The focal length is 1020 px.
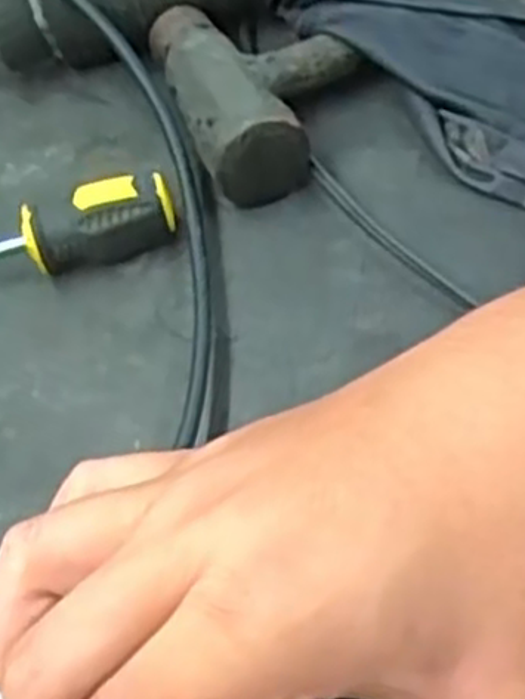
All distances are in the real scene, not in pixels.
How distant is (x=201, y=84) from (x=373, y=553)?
10.77 inches

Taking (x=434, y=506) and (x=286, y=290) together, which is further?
(x=286, y=290)

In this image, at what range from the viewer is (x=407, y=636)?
0.707ft

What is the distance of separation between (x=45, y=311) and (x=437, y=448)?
0.733 ft

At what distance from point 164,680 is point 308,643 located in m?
0.032

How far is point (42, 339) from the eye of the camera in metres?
0.405

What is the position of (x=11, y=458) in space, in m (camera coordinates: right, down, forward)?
(-0.093, 0.040, 0.376)

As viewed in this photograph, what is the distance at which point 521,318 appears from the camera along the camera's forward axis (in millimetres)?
271

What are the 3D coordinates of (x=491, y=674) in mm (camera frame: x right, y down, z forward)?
(50, 71, 222)

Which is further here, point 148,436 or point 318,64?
point 318,64

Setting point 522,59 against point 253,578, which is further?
point 522,59

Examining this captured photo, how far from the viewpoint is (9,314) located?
415 millimetres

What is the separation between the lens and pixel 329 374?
0.388m

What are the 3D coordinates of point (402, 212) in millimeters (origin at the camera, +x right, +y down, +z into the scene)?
(58, -56, 423)

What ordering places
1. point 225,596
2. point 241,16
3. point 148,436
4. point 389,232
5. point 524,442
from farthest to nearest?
1. point 241,16
2. point 389,232
3. point 148,436
4. point 524,442
5. point 225,596

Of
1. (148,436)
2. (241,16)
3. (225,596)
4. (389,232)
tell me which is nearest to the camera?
(225,596)

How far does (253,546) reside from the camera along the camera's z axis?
22.1 cm

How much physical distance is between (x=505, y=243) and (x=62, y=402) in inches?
7.35

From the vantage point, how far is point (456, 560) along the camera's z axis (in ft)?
0.727

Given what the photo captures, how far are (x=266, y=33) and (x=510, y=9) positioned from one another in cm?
12.2

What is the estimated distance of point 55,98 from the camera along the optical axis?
1.641ft

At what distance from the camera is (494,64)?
44.0 centimetres

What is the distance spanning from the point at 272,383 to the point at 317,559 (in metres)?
0.176
